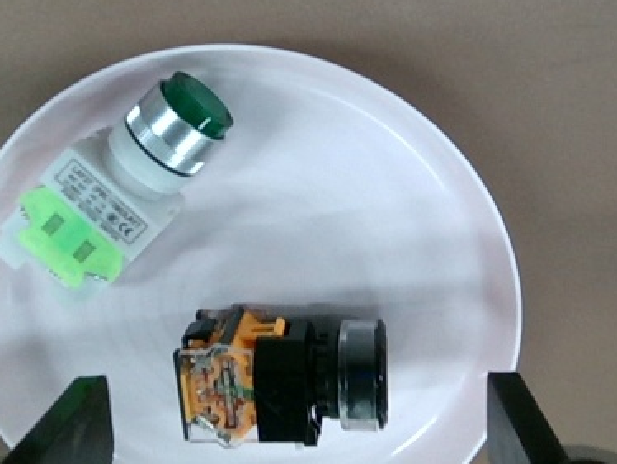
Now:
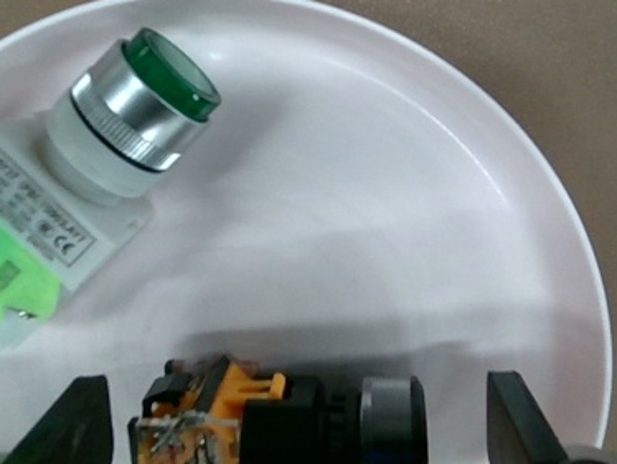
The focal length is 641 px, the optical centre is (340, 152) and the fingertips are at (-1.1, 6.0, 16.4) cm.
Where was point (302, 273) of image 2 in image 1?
[297, 243]
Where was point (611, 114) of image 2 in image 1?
[525, 124]
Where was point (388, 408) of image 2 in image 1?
[359, 342]
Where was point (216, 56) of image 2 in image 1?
[230, 86]
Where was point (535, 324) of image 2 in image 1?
[468, 278]
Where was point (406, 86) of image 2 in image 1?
[371, 108]
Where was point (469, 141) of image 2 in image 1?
[419, 149]
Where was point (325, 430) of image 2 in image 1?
[314, 357]
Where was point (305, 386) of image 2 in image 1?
[299, 327]
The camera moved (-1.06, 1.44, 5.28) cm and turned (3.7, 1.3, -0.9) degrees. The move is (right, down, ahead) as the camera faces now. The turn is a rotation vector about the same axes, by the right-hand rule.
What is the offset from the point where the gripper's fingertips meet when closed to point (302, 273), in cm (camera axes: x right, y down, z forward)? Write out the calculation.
Match in image 1: (297, 243)
Lens distortion: small
Corrected for the turn = (297, 243) rotated by (-3.7, -1.3, 0.9) degrees = (280, 285)
Disparity in x = 280 - 302 = -22 px
Pixels from centre = 280 - 340 = -60 px
Depth = (focal length × move right - pixels from centre × move ahead) / disparity = (641 × (-1.06) - (-60) × 5.28) / (-22) = (-679.46 - (-316.8)) / (-22) = -362.66 / (-22) = 16.5 cm
Right of the camera = (x - centre x) × depth / focal length = (302 - 340) × 16.5 / 641 = -1.0 cm
Down from the camera = (y - centre y) × depth / focal length = (273 - 152) × 16.5 / 641 = 3.1 cm
Offset = (right, down, depth) - fingertips = (-1.0, 3.1, 16.5) - (-1.1, 6.0, 16.4) = (0.1, -2.9, 0.1) cm
Between the fingers? no
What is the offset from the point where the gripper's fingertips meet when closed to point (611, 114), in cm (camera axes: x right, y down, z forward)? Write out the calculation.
Match in image 1: (525, 124)
Lens distortion: small
Corrected for the turn = (525, 124) rotated by (-3.7, -1.3, 0.9) degrees = (509, 168)
Disparity in x = 509 - 611 = -102 px
Pixels from centre = 509 - 340 = 169 px
Depth = (focal length × move right - pixels from centre × move ahead) / disparity = (641 × (-1.06) - 169 × 5.28) / (-102) = (-679.46 - 892.32) / (-102) = -1571.78 / (-102) = 15.4 cm
Right of the camera = (x - centre x) × depth / focal length = (611 - 340) × 15.4 / 641 = 6.5 cm
Down from the camera = (y - centre y) × depth / focal length = (114 - 152) × 15.4 / 641 = -0.9 cm
Offset = (right, down, depth) - fingertips = (6.5, -0.9, 15.4) - (-1.1, 6.0, 16.4) = (7.6, -6.9, -1.0) cm
Between the fingers? no
